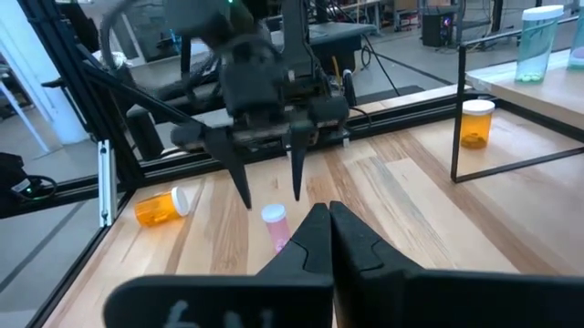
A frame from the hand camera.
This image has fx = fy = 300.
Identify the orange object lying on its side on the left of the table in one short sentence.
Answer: It is an orange pill bottle with a white cap.
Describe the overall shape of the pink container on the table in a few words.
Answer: A small upright cylinder
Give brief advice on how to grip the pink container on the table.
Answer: Grip its sides gently, keeping it upright.
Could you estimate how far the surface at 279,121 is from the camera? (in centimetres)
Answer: About 31.2 centimeters from the camera.
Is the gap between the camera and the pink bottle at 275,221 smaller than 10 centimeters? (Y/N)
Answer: N
